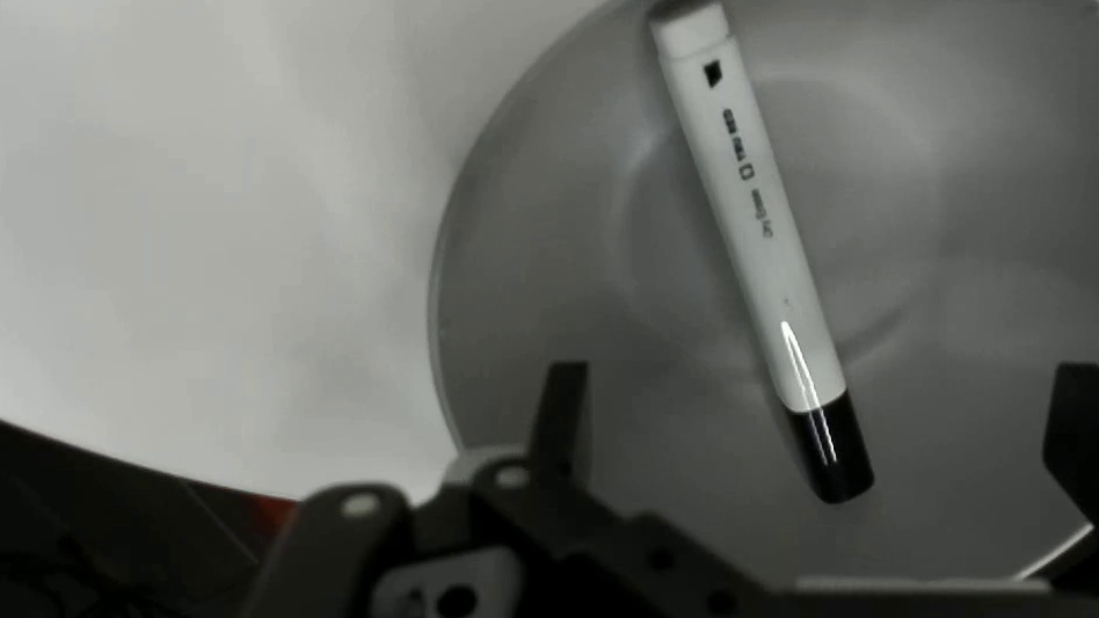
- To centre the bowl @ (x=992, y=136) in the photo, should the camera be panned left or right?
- Right
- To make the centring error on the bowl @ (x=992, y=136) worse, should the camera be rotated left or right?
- Left
